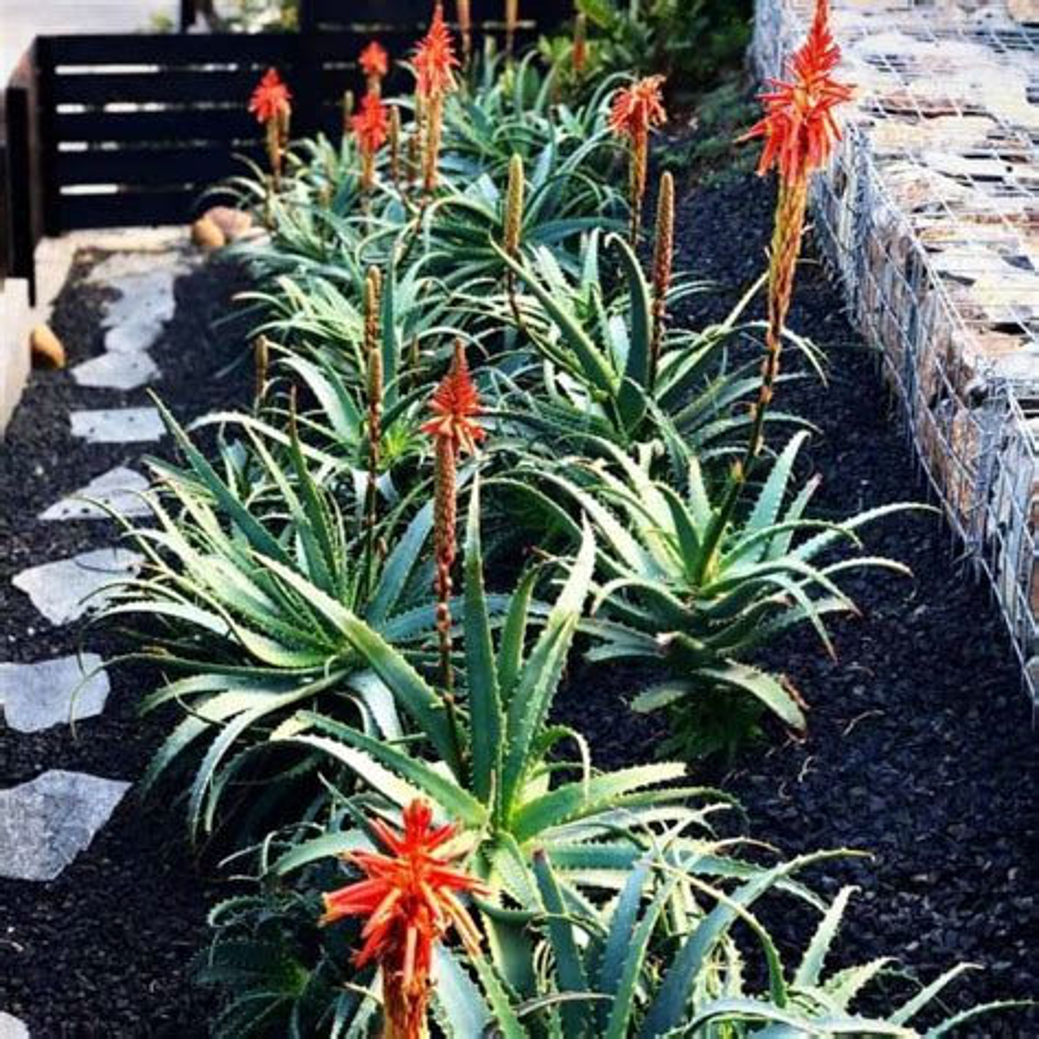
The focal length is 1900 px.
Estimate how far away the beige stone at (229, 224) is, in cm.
788.3
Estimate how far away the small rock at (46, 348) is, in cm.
650.0
